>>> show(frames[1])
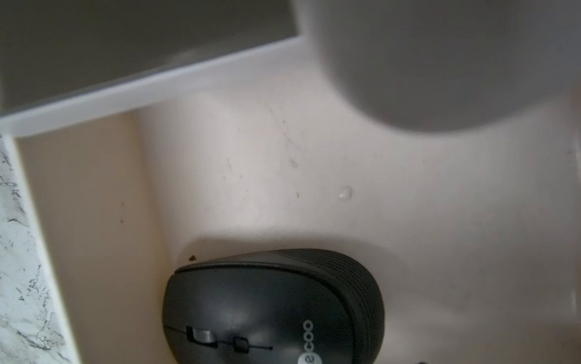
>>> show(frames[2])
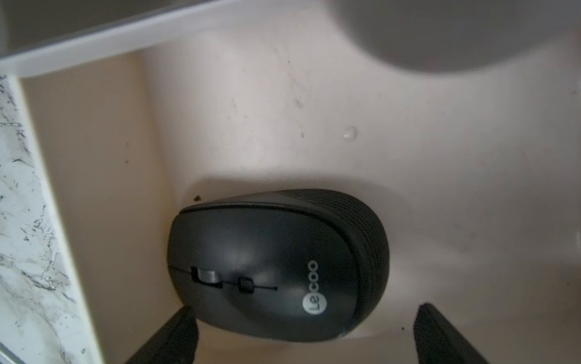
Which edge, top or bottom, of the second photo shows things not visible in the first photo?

Bottom

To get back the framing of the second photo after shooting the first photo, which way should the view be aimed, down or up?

Down

